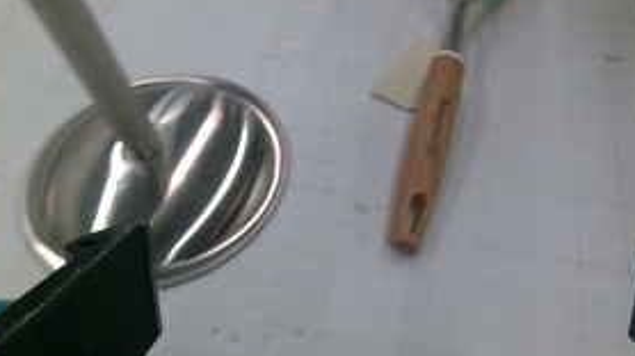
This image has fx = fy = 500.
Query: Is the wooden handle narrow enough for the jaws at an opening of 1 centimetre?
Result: no
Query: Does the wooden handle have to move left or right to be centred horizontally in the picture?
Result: left
